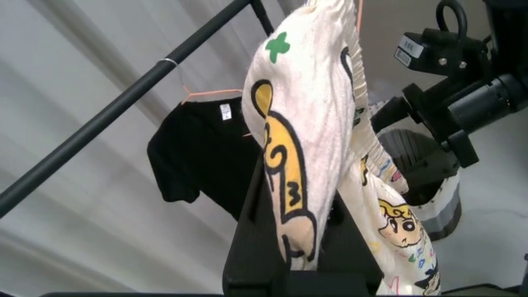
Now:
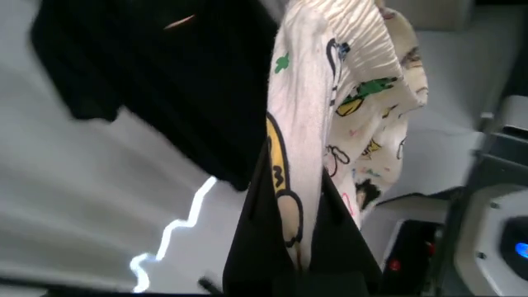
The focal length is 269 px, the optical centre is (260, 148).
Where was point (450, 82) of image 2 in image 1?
[514, 156]
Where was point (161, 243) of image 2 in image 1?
out of view
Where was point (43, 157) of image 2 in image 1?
[135, 229]
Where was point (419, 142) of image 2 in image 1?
[486, 221]
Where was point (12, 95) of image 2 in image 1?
[123, 181]
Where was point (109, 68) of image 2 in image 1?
[196, 164]
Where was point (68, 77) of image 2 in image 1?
[166, 171]
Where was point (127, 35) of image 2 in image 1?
[214, 144]
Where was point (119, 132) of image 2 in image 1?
[192, 208]
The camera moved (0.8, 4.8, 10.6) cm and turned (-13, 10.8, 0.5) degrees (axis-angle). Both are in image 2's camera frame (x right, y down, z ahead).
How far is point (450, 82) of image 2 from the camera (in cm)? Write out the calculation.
Same point in image 1: (514, 156)
Lens distortion: too large to triangulate
Depth by eye ≈ 119.2 cm
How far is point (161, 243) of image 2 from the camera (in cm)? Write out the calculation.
Same point in image 1: out of view, so can't triangulate
Depth by eye ≈ 107.9 cm
